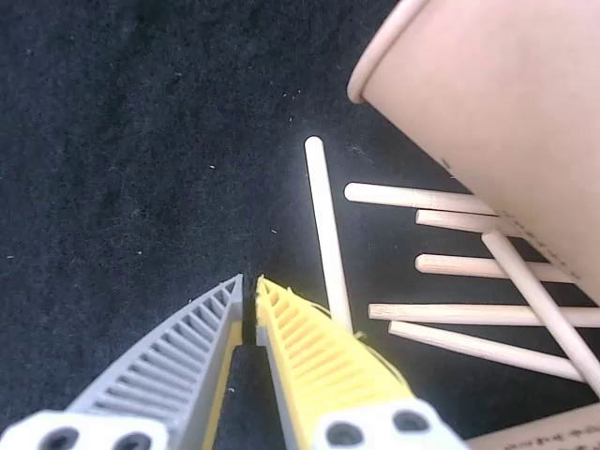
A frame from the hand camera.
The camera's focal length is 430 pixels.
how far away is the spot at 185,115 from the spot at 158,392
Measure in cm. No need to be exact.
10 cm or so.
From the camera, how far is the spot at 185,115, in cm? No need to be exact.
Close to 15 cm.
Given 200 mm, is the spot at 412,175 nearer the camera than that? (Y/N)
Y
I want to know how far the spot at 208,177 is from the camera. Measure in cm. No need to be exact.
Roughly 15 cm.
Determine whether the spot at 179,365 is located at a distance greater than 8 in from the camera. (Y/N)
N
